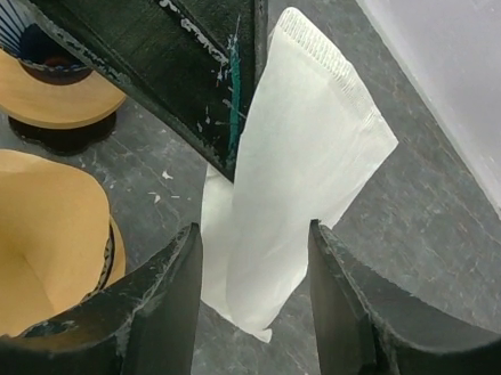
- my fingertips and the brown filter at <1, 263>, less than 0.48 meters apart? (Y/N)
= Y.
